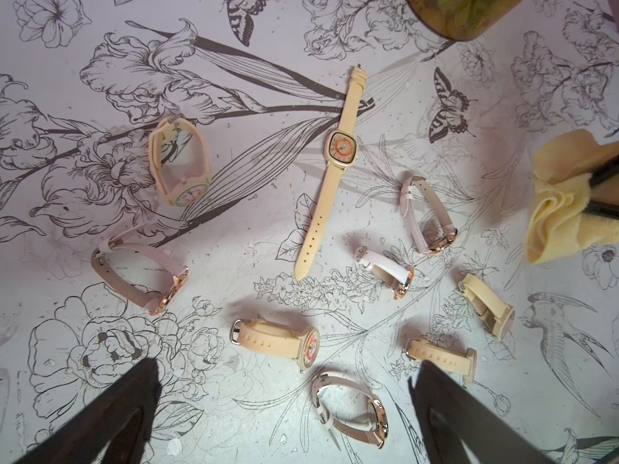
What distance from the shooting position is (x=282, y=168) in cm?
25.2

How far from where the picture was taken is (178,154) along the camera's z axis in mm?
223

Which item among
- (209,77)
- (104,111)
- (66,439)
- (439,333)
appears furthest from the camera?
(439,333)

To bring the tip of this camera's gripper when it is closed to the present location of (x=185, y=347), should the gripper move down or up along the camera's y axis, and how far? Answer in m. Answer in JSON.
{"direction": "down", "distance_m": 0.041}

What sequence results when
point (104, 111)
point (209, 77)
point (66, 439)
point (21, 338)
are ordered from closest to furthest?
point (66, 439) < point (21, 338) < point (104, 111) < point (209, 77)

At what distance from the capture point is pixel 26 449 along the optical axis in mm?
170

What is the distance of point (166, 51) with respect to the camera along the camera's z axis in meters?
0.228

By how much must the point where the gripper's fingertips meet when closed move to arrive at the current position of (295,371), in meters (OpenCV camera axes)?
(-0.006, 0.068, 0.140)

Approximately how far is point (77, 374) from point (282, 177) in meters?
0.222

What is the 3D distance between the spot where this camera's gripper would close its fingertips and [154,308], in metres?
0.148

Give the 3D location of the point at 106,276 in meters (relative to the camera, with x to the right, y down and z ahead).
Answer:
(-0.157, 0.032, 0.188)

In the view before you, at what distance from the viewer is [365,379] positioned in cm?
25.6

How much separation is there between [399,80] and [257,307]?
0.282 m

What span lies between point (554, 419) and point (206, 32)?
0.537 m

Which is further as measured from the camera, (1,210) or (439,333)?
(439,333)

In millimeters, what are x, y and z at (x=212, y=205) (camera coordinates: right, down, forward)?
(-88, -22, 228)

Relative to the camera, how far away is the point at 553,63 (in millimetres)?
391

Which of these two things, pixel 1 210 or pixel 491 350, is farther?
pixel 491 350

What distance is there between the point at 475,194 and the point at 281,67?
25.7cm

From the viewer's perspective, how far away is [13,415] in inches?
6.68

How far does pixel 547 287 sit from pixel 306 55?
380 mm

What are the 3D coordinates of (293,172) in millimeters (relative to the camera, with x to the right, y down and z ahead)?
(-18, -55, 254)

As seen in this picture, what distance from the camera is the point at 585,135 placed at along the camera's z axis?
0.247 m

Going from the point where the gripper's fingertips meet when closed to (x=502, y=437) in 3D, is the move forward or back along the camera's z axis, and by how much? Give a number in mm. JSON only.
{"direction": "back", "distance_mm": 30}

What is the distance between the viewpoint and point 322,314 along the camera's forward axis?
249 millimetres

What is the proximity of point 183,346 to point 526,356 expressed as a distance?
36.7 cm

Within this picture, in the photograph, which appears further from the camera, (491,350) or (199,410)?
(491,350)
